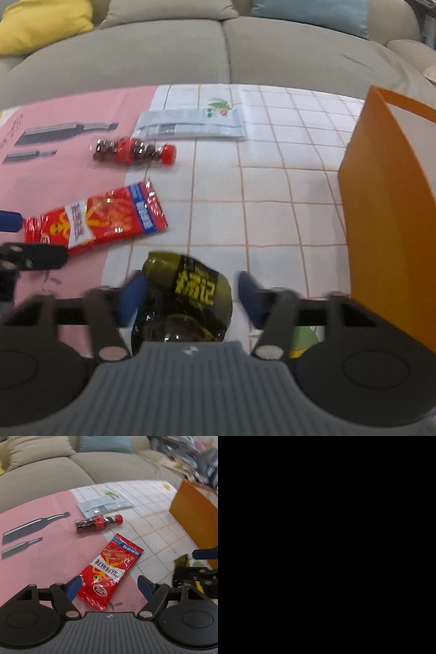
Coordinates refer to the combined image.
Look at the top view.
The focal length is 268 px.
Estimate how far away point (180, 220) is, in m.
0.238
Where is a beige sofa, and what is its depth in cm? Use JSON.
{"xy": [196, 52], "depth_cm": 49.7}
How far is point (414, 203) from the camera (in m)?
0.116
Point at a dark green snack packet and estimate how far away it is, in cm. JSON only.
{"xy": [185, 293], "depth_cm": 12.5}
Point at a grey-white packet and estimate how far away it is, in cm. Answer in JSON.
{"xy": [190, 125], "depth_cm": 31.0}
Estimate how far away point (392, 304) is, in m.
0.121
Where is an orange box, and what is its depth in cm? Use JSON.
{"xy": [399, 201], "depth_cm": 13.5}
